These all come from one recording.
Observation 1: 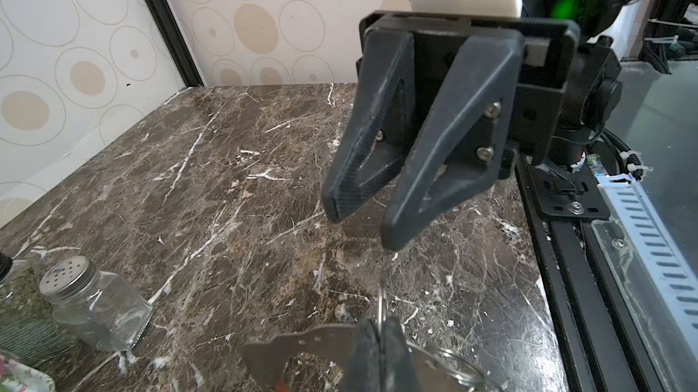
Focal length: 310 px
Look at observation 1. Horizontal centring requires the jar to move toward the right.
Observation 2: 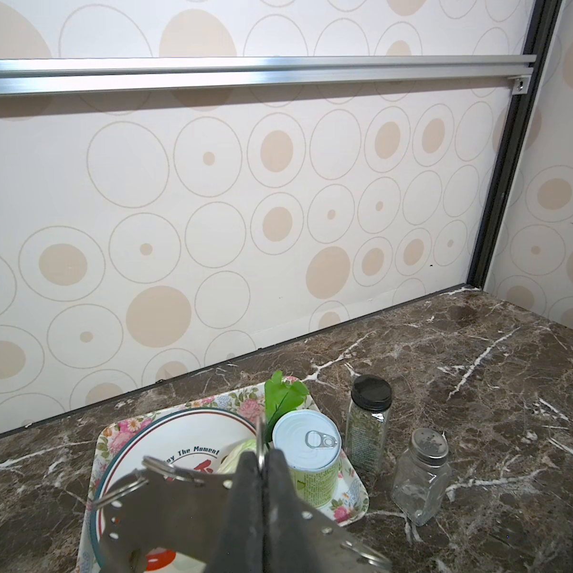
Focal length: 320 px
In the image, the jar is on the right.
